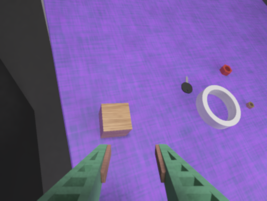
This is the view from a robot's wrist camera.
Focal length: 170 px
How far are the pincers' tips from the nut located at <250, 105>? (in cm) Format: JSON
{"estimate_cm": 43.3}

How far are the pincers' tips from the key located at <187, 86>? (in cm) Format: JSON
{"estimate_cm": 32.7}

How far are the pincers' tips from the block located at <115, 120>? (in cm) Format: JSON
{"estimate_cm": 16.9}

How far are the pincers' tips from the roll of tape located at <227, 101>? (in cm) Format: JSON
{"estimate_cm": 37.7}

